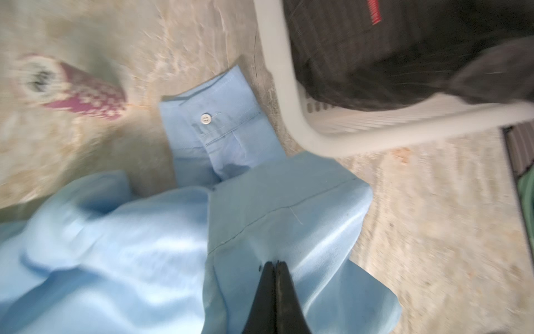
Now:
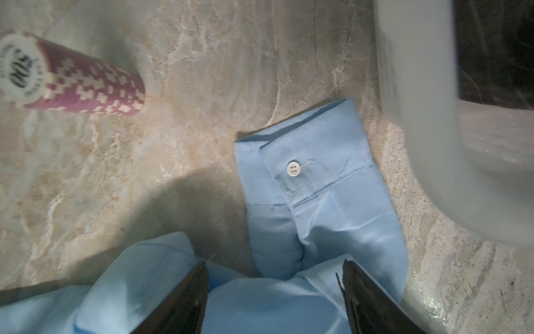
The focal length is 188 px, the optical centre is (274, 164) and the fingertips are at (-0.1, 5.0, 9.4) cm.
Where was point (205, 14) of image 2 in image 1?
[178, 48]
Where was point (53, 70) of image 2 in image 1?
[69, 80]
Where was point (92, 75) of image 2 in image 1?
[92, 85]
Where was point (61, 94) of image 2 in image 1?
[73, 97]
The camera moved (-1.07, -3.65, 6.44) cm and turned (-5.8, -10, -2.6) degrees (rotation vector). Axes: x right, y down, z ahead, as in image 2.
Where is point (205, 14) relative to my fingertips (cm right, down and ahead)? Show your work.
In image 1: (178, 48)
Lens distortion: small, but non-square pixels can throw off triangulation
Depth by eye: about 15.3 cm
Right of the camera: about -5.6 cm
Down from the camera: about -11.5 cm
From the fingertips = (right, down, depth) - fingertips = (-5.6, -11.5, 15.3) - (-0.1, 5.0, 9.4) = (-5.5, -16.5, 5.9) cm
Between the fingers? no
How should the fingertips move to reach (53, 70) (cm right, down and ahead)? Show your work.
In image 1: (69, 80)
Lens distortion: small
Corrected for the turn = (69, 80) rotated by (5.8, 10, 2.6) degrees = (126, 63)
Disparity in x = 126 - 53 = 73 px
Pixels from centre = 126 - 274 = -148 px
Depth = (focal length * move right - pixels from centre * move ahead) / disparity = (188 * (-1.07) - (-148) * 6.44) / 73 = (-201.16 - (-953.12)) / 73 = 751.96 / 73 = 10.3 cm
Right of the camera: about -12.2 cm
Down from the camera: about -4.9 cm
From the fingertips = (right, down, depth) - fingertips = (-12.2, -4.9, 10.3) - (-0.1, 5.0, 9.4) = (-12.1, -9.9, 0.9) cm
Between the fingers? no
